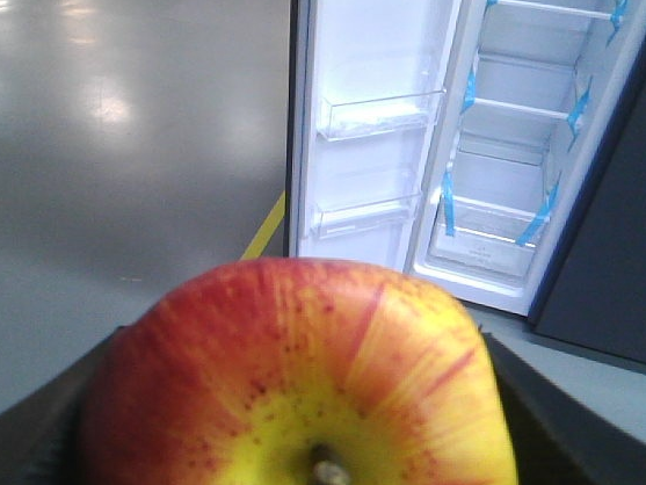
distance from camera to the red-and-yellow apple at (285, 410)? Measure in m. about 0.083 m
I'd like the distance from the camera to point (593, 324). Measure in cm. about 158.9 cm
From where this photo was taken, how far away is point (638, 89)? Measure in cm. about 120.9 cm
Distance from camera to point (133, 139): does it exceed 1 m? yep
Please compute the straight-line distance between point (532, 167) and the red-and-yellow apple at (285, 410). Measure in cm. about 190.4 cm
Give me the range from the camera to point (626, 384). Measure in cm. about 160.5 cm
